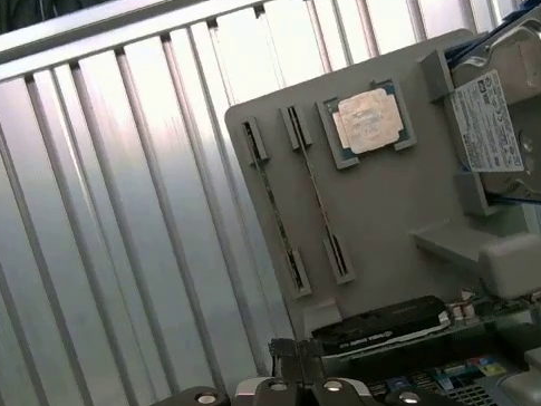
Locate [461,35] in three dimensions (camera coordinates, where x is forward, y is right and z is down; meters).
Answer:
(0.351, 0.152, -0.133)

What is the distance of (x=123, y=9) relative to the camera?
0.363 meters

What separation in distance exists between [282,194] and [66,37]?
222 mm

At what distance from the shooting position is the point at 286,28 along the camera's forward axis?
36.2 centimetres

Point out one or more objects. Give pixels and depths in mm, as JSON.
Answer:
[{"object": "tray", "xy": [397, 204], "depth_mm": 355}, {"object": "CPU", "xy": [367, 124], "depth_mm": 339}]

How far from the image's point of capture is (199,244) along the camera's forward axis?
0.373m

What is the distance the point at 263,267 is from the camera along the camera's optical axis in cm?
37.1

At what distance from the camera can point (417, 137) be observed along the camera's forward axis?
35.1cm

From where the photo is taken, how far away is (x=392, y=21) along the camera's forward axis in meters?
0.357

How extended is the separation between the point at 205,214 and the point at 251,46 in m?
0.144

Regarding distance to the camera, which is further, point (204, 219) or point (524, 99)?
point (204, 219)

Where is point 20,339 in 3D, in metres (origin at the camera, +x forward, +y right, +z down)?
(0.382, -0.221, 0.121)

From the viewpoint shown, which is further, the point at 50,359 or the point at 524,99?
the point at 50,359

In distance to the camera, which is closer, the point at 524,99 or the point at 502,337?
the point at 524,99

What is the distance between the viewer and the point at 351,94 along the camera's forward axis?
350 millimetres

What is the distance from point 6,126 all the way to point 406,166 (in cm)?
33.7

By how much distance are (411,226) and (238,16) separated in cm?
22.2

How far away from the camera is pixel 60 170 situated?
1.235 feet
